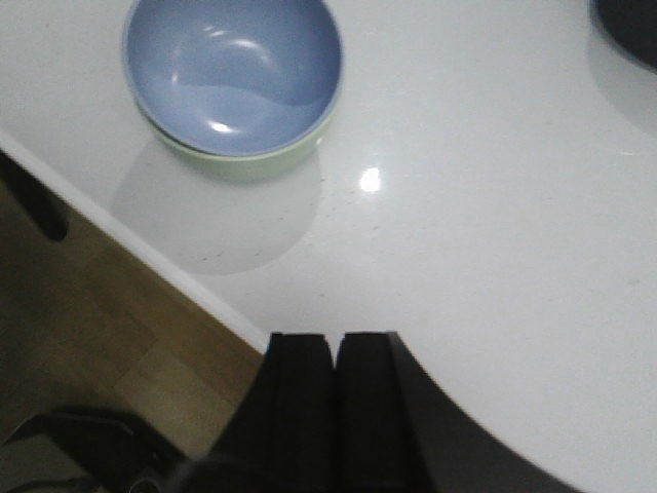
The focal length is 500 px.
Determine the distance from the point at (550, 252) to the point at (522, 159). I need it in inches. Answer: 3.0 inches
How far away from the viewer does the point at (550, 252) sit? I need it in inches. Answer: 13.7 inches
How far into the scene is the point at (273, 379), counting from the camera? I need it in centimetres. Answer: 9.5 centimetres
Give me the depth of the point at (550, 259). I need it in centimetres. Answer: 34.5 centimetres
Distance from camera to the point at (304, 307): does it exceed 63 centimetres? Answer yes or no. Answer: no
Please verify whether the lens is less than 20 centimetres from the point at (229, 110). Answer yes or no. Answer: no
